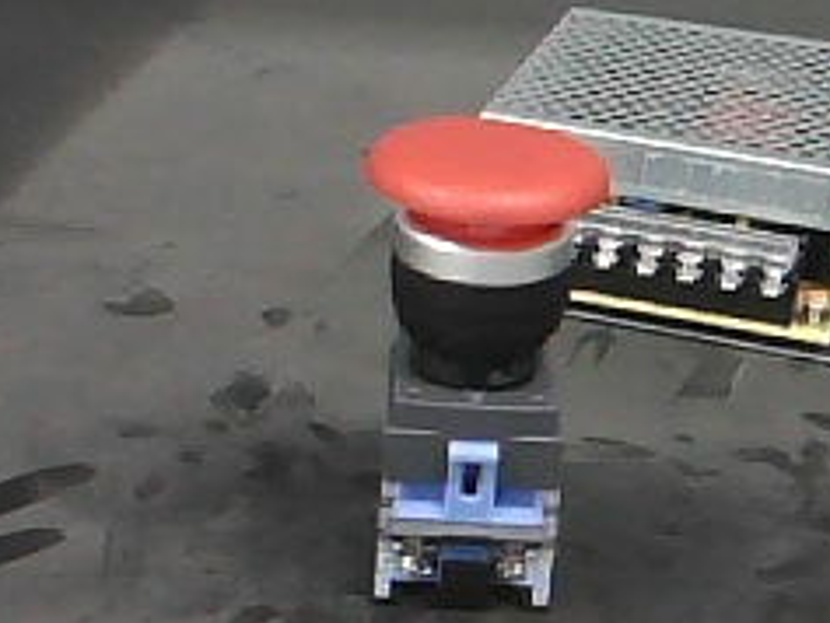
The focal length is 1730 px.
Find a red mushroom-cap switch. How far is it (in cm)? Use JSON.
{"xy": [474, 180], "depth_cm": 26.4}
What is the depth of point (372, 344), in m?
0.380
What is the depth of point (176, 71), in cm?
54.5
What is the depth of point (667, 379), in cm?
37.3
